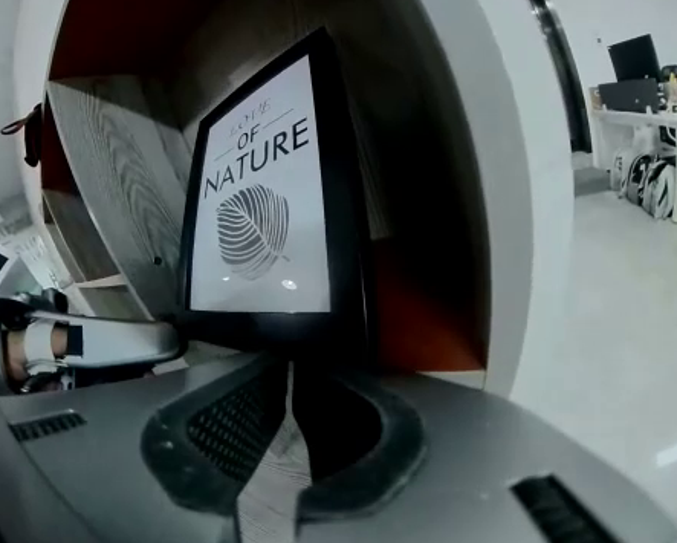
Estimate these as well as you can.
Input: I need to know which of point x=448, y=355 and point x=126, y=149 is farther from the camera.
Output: point x=126, y=149
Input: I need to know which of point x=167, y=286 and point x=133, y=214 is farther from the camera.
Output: point x=167, y=286
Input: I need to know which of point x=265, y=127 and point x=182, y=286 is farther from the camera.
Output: point x=182, y=286
